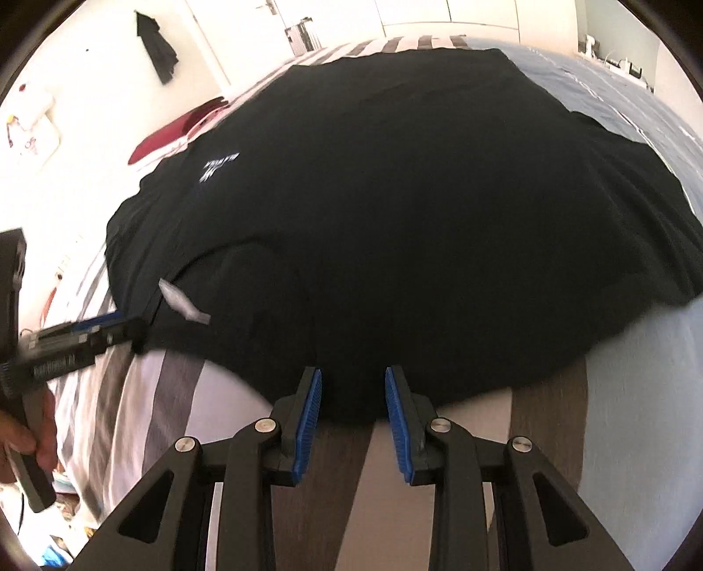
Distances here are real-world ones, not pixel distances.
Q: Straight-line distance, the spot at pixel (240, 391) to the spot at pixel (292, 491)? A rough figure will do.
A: Roughly 2 inches.
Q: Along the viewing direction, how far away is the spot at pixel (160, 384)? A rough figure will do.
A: Roughly 5 inches.
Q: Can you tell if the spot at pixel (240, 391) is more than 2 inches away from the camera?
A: Yep.
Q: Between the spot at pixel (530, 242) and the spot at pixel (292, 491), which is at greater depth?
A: The spot at pixel (530, 242).
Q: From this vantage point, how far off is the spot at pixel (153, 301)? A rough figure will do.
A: Roughly 7 inches.
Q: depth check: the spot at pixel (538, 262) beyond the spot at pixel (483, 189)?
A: Nope.
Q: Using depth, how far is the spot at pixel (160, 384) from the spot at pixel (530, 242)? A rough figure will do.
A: Roughly 9 inches.
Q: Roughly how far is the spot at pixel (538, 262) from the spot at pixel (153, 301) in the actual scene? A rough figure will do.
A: Roughly 10 inches.
